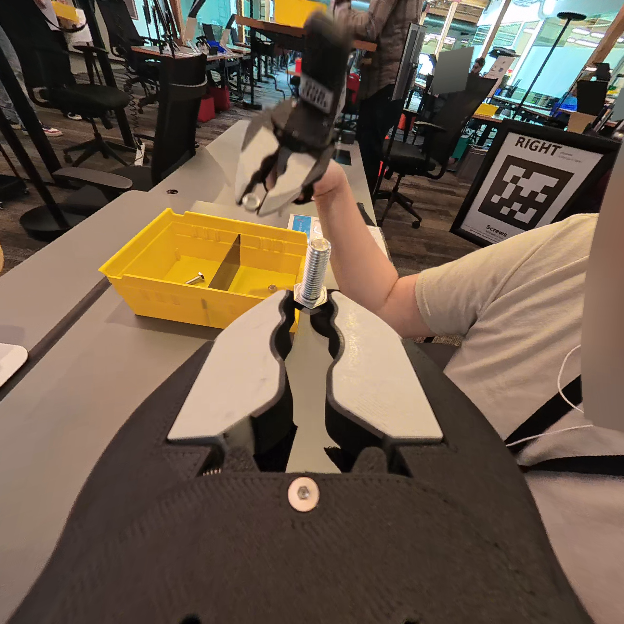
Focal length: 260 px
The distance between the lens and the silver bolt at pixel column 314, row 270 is 10.7 cm.
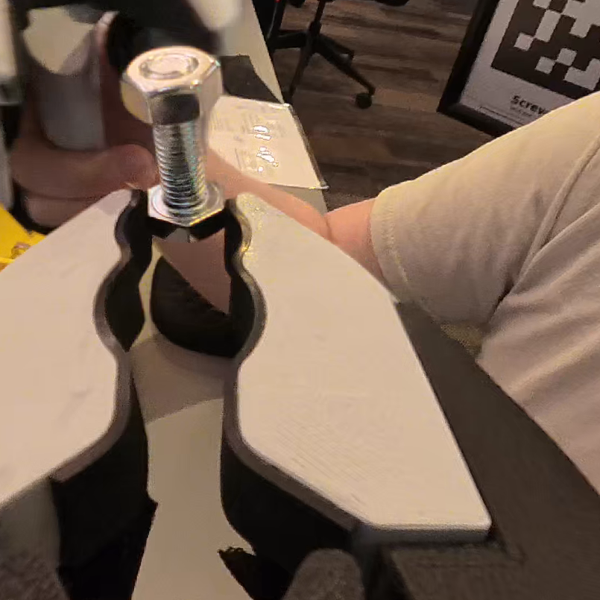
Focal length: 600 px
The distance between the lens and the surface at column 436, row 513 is 7.1 cm.
